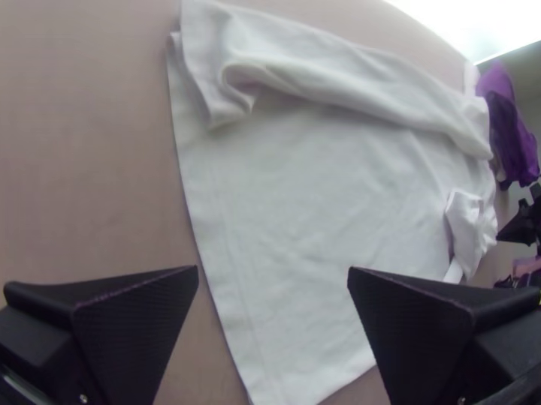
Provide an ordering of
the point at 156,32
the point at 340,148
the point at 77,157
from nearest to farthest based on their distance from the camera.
the point at 77,157, the point at 156,32, the point at 340,148

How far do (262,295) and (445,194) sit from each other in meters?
0.318

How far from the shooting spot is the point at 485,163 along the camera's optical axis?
16.66 inches

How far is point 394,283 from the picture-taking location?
0.073 meters

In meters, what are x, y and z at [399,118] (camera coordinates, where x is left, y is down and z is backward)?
(-0.157, -0.104, -0.277)

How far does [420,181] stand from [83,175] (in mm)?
363

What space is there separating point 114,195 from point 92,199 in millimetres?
18

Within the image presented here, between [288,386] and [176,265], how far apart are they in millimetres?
150

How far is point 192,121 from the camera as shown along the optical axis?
0.187 m

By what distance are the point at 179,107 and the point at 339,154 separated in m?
0.152

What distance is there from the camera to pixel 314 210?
224mm

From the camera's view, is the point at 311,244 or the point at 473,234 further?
the point at 473,234

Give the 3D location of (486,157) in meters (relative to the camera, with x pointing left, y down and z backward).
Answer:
(-0.422, -0.090, -0.371)

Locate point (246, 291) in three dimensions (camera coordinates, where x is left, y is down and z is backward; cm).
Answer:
(1.8, 6.8, -19.0)

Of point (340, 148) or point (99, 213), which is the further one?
point (340, 148)

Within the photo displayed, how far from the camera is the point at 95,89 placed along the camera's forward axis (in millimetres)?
155

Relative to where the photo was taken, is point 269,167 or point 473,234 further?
point 473,234

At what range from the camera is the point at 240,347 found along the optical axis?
18.1 cm

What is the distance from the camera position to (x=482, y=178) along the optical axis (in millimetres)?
410

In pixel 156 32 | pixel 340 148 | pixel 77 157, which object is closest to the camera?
pixel 77 157

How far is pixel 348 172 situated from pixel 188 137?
0.152 meters

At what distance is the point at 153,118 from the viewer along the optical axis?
0.573 feet

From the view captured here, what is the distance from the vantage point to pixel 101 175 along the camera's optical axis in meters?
0.155
